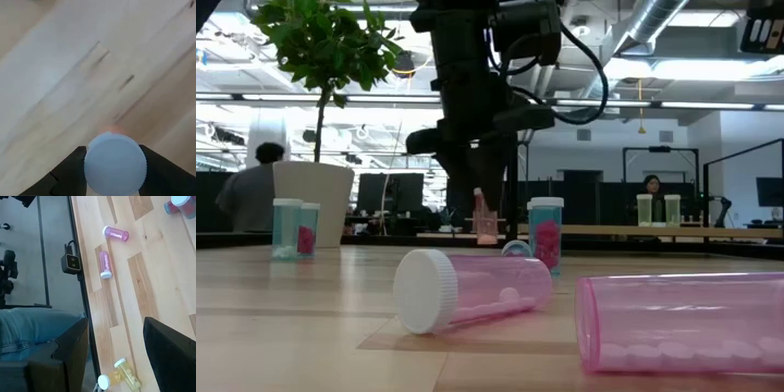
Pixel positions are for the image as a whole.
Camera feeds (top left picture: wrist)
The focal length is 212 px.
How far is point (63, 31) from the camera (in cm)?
16.1
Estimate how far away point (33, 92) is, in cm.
16.6
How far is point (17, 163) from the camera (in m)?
0.170
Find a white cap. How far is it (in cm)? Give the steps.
Position in the image: (115, 165)
Endpoints: (85, 159), (147, 172)
Size in pixels = √((147 - 85)² + (172 - 159)²) = 63 px
Physical size ≈ 2.5 cm
Depth = focal length × physical size / size in pixels = 212 × 2.5 / 63 = 8.4 cm
